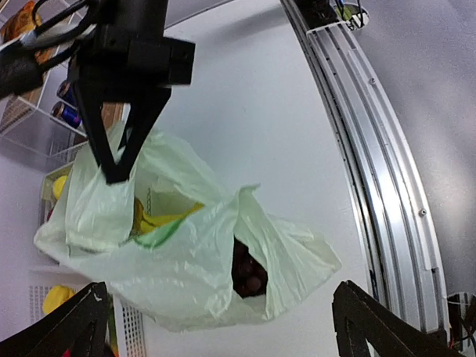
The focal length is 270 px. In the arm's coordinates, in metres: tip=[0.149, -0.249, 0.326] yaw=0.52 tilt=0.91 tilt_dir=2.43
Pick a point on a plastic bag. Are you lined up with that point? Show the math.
Plastic bag: pixel (171, 272)
Where the gripper would land if it went straight down: (275, 286)
Offset right in the image ≈ -0.059 m
Offset up in the image ≈ 0.011 m
Image right, in the arm's axes = (cos(yaw), sin(yaw)) = (cos(0.52), sin(0.52)) = (0.868, 0.497)
Image up, in the arm's axes = (-sin(yaw), cos(yaw)) = (-0.497, 0.868)
Move = offset right · image right + offset up · image up = -0.059 · (0.868, 0.497) + 0.011 · (-0.497, 0.868) = (-0.057, -0.020) m
New position = tip + move = (0.149, -0.249) + (-0.057, -0.020) = (0.092, -0.269) m
Distance to move = √((-0.057)² + (-0.020)²) = 0.060 m
Lined up (within 0.02 m)? 0.060 ≥ 0.02, so no
